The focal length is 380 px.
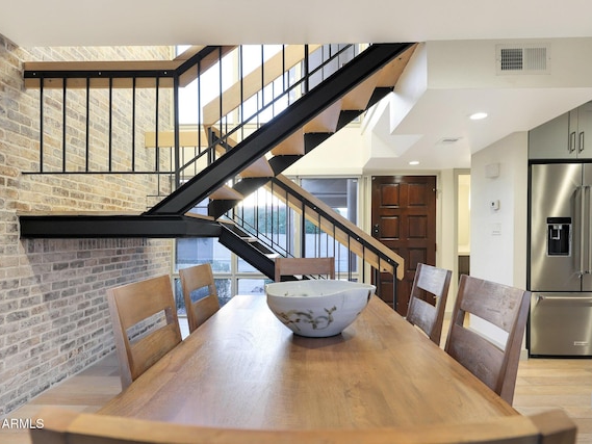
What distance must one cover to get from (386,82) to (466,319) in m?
3.53

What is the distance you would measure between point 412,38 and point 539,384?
2671mm

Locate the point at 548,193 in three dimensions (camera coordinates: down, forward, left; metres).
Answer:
(-0.25, 3.29, -2.24)

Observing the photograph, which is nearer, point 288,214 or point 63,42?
point 63,42

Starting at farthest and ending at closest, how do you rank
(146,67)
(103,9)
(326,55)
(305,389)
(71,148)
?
(326,55) > (71,148) > (146,67) > (103,9) > (305,389)

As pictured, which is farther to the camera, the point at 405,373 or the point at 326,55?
the point at 326,55

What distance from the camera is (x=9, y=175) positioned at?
7.74 feet

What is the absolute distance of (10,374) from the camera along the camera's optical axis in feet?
7.80

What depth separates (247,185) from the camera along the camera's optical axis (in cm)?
361

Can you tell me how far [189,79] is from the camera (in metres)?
2.43

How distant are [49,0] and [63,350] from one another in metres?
2.40

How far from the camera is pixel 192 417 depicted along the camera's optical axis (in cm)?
73

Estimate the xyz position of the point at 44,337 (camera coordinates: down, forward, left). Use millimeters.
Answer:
(819, 2694, 1785)

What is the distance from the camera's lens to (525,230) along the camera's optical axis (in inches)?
129

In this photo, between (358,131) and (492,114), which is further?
(358,131)

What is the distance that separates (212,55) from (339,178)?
3.13m

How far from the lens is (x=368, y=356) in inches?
43.2

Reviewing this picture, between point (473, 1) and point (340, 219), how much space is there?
2302 mm

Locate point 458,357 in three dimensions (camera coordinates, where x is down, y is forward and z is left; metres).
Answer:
(0.47, 1.29, -0.56)

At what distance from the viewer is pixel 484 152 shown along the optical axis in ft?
12.5

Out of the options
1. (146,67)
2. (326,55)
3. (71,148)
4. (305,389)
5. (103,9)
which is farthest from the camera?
(326,55)

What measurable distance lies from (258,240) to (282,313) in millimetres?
2908

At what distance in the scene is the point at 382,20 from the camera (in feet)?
6.79
